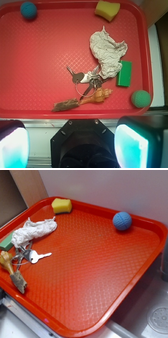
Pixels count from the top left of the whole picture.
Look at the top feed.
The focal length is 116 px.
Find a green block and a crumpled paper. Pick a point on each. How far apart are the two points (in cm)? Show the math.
Green block: pixel (124, 73), depth ~ 29.0 cm
Crumpled paper: pixel (108, 56), depth ~ 28.6 cm
Gap in the image plane ~ 6.0 cm
Depth gap = 29.0 - 28.6 = 0.4 cm
Distance = sqrt(gap in the image plane**2 + depth gap**2) = sqrt(6.0**2 + 0.4**2) = 6.0 cm
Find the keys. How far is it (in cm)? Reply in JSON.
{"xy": [81, 77], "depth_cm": 30.1}
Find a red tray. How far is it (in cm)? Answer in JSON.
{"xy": [32, 108], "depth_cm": 30.1}
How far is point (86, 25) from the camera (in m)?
0.316
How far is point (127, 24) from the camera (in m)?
0.313
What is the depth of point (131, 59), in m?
0.304
